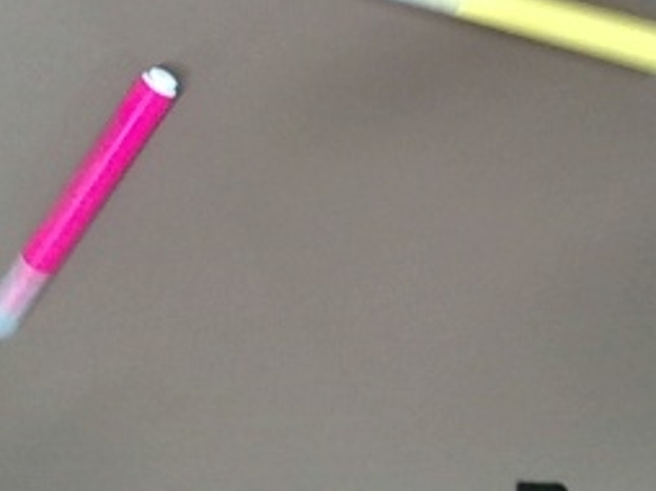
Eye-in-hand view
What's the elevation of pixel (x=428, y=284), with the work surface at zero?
0 mm.

